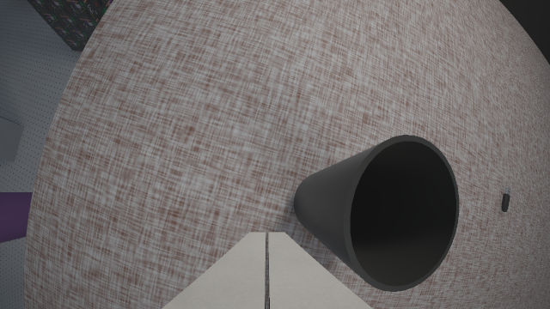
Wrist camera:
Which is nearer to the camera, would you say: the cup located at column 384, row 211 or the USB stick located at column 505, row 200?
The cup.
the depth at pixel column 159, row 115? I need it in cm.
19.5 cm.
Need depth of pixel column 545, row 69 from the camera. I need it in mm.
414 mm.
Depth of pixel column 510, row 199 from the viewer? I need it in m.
0.287 m.
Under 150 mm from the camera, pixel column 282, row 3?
No.
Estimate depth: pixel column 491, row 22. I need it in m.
0.341 m.
